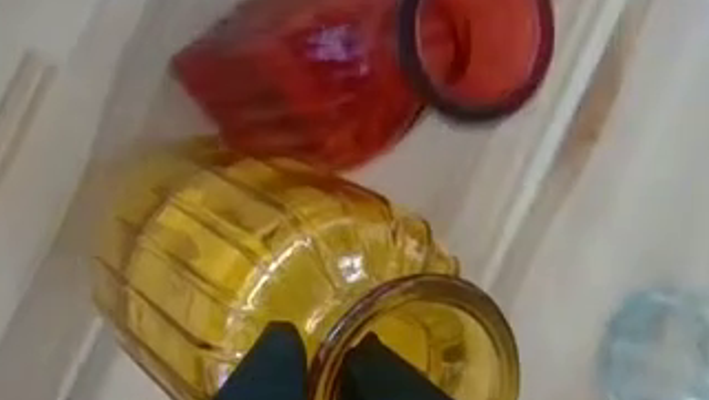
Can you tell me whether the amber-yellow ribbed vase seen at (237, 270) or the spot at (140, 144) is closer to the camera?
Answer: amber-yellow ribbed vase seen at (237, 270)
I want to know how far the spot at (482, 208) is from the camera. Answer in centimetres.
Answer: 28.2
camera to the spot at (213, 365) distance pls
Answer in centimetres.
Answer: 10.8
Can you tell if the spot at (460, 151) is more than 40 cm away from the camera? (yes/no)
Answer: No.
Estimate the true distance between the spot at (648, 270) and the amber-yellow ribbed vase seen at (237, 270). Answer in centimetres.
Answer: 25.4
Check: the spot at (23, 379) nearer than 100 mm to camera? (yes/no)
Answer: No.
